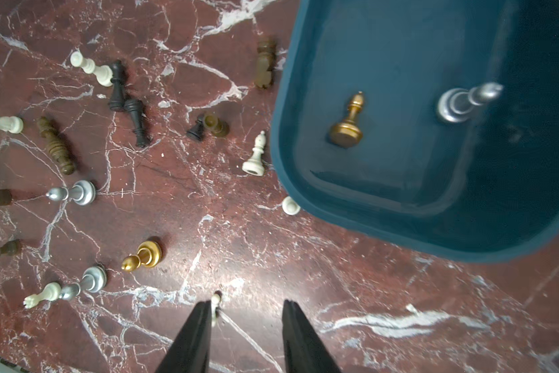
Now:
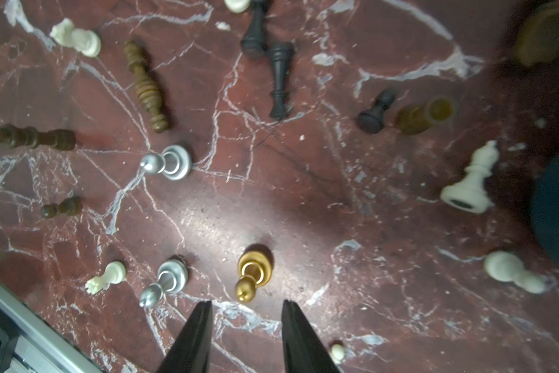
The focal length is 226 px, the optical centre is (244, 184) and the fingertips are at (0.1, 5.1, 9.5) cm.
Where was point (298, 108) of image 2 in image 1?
[156, 137]
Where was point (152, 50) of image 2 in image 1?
[59, 120]
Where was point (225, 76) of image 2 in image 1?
[108, 127]
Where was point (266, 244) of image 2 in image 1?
[156, 235]
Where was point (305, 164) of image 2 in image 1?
[168, 172]
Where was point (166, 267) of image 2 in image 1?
[87, 272]
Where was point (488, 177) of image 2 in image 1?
[263, 153]
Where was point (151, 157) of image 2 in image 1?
[55, 189]
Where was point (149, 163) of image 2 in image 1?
[53, 194]
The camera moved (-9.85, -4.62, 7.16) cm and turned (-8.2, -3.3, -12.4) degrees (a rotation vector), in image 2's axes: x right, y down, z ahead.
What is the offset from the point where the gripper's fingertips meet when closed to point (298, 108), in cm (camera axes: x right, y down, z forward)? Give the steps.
Match in image 1: (156, 137)
Lens distortion: small
With the camera's turn undone = (156, 137) rotated by (8.2, 3.3, 12.4) degrees = (183, 86)
Shift in x = 183 − 298 = -115 px
Pixels from centre = 183 − 244 = -61 px
Depth = (focal length × move right − pixels from centre × move ahead) / shift = (226 × (-9.85) − (-61) × 7.16) / (-115) = (-2226.1 − (-436.76)) / (-115) = -1789.34 / (-115) = 15.6 cm
Right of the camera ≈ 3.7 cm
Down from the camera ≈ -4.9 cm
From the fingertips = (right, down, depth) − fingertips = (3.7, -4.9, 15.6) − (0.1, 5.1, 9.5) = (3.6, -10.0, 6.1) cm
Between the fingers? no
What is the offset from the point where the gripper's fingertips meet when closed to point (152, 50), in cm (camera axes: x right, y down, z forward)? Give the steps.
Match in image 1: (59, 120)
Lens distortion: small
With the camera's turn undone = (59, 120) rotated by (8.2, 3.3, 12.4) degrees = (90, 49)
Shift in x = 90 − 152 = -62 px
Pixels from centre = 90 − 244 = -154 px
Depth = (focal length × move right − pixels from centre × move ahead) / shift = (226 × (-9.85) − (-154) × 7.16) / (-62) = (-2226.1 − (-1102.64)) / (-62) = -1123.46 / (-62) = 18.1 cm
Right of the camera ≈ -7.4 cm
Down from the camera ≈ -9.9 cm
From the fingertips = (right, down, depth) − fingertips = (-7.4, -9.9, 18.1) − (0.1, 5.1, 9.5) = (-7.5, -15.0, 8.6) cm
Between the fingers? no
